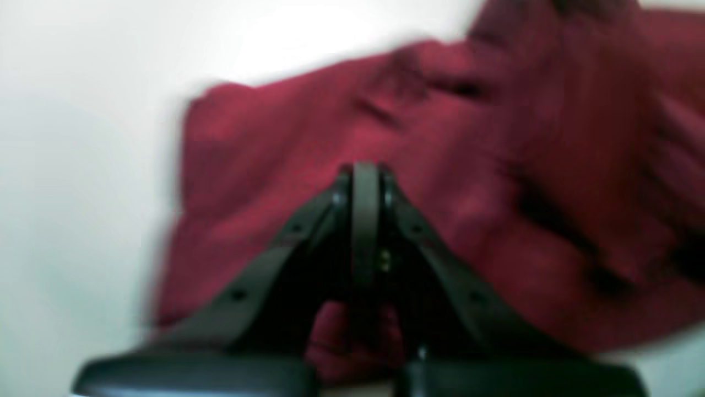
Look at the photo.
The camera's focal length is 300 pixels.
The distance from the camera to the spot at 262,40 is 0.174 metres.
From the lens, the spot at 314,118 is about 0.153 metres away.
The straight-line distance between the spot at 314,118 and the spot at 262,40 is 0.065 metres.
